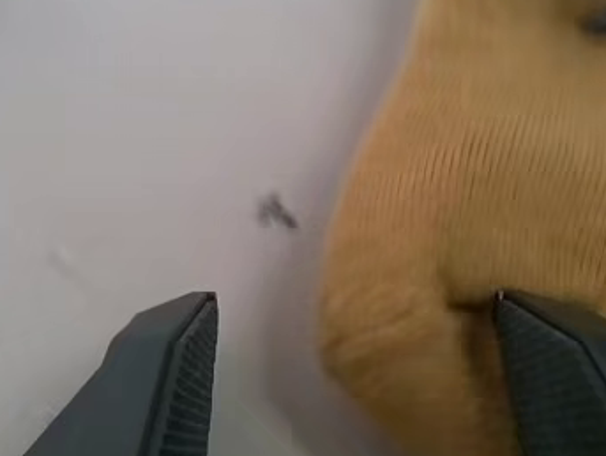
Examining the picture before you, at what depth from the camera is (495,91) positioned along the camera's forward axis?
0.449 ft

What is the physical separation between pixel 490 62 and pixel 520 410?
8.1 centimetres

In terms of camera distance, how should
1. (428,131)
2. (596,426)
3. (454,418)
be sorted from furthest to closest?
(428,131) → (454,418) → (596,426)

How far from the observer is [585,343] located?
0.255 feet

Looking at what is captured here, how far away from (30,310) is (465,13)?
4.41 inches

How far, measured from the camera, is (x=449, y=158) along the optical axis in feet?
0.387

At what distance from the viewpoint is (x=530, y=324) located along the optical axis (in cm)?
9.2

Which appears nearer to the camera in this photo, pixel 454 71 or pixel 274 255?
pixel 274 255

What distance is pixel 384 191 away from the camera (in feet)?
0.381

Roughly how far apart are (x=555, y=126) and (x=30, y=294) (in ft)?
0.311

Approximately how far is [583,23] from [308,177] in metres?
0.084

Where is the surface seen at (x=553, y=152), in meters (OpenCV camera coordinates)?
(0.043, -0.013, 0.120)

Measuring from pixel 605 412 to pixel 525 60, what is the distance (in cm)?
10.2

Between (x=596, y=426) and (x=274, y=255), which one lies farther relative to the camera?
(x=274, y=255)

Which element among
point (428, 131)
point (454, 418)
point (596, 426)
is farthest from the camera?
point (428, 131)

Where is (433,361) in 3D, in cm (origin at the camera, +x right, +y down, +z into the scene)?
(1.9, 1.9, 10.0)

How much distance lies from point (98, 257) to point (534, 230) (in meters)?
0.070

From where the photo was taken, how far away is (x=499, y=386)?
0.100 meters

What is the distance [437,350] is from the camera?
0.100m

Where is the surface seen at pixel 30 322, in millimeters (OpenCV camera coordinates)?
(-39, 14, 100)

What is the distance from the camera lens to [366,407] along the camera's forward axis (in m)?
0.099

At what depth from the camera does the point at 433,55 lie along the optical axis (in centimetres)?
14.5
